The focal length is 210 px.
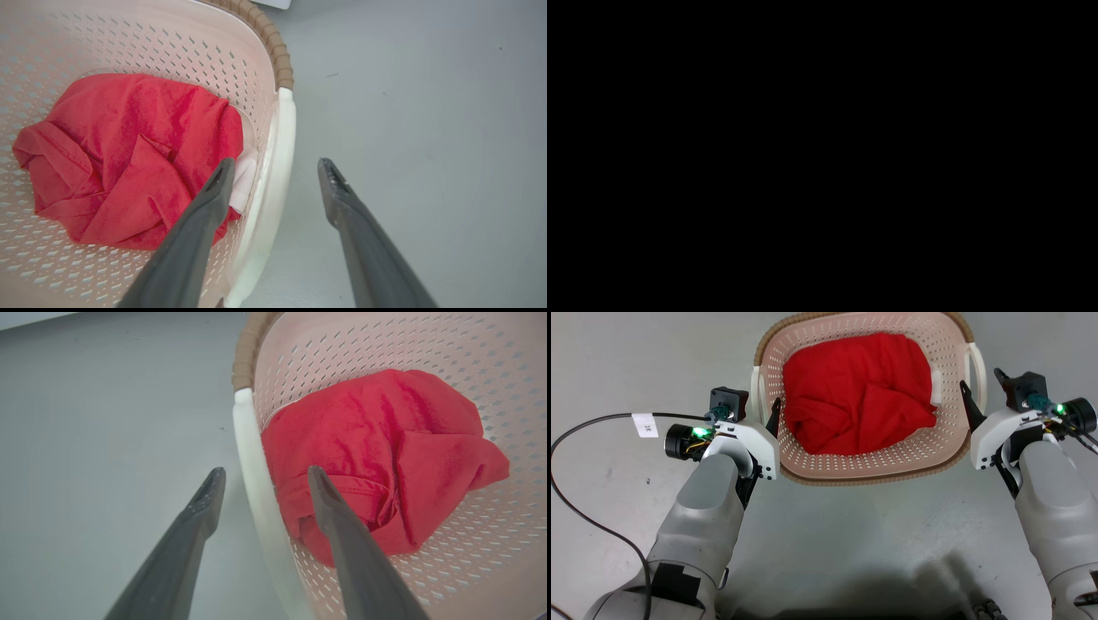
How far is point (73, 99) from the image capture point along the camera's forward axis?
202 millimetres

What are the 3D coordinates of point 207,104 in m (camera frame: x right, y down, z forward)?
(-0.073, -0.055, 0.241)

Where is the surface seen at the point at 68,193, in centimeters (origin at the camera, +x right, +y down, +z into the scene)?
(-19.9, 4.0, 19.9)

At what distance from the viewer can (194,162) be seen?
0.221 m

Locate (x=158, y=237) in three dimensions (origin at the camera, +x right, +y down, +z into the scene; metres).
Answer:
(-0.111, 0.083, 0.203)

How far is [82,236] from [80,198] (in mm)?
35

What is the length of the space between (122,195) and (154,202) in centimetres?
3.1

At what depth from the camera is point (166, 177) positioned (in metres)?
0.203

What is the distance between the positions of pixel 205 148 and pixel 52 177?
0.485 feet

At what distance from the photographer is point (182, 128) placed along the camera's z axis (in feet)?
0.757

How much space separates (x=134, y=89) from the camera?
21.2 cm

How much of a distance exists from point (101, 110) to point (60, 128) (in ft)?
0.152

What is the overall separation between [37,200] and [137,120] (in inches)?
4.85

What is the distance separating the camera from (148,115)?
0.722 ft

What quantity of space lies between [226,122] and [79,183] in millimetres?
156

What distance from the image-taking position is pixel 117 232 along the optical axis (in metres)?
0.192

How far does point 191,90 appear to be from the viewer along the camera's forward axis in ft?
0.778

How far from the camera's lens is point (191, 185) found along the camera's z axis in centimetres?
20.6
